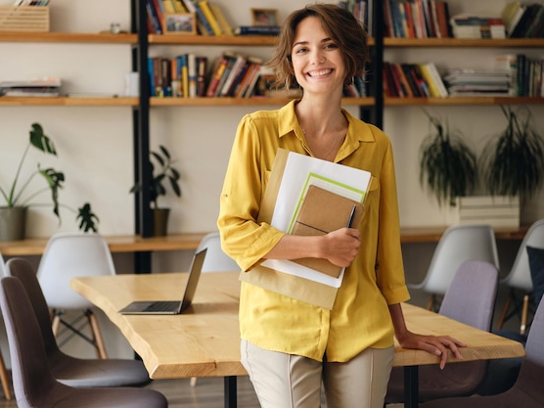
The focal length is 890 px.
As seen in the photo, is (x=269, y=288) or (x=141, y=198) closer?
(x=269, y=288)

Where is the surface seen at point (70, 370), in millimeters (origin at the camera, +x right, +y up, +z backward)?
(-728, -602, -3234)

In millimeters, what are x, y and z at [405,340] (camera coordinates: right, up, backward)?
(344, -351, -2306)

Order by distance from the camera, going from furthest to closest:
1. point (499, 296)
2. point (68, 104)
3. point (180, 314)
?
point (499, 296) → point (68, 104) → point (180, 314)

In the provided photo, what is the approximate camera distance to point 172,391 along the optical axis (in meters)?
4.93

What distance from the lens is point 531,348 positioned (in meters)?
2.80

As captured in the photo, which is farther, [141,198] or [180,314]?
[141,198]

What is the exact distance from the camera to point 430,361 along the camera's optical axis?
2.35 meters

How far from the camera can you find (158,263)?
5.67m

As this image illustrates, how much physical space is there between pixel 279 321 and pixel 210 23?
3894mm

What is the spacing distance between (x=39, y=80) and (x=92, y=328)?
1.48 meters

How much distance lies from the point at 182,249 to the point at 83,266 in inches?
38.2

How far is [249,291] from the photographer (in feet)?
6.38

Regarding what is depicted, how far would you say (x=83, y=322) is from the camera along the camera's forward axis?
18.3ft

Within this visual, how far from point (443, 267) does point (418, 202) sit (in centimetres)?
90

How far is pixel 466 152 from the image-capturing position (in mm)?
6083

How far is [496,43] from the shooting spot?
5.83 m

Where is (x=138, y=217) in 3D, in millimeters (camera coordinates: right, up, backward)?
(-847, -87, -5665)

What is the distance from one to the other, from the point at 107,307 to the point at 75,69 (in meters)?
2.74

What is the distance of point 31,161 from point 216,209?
121 centimetres

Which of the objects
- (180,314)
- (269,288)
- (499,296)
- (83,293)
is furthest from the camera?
(499,296)

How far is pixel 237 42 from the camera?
547 centimetres

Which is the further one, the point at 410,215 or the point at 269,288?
the point at 410,215
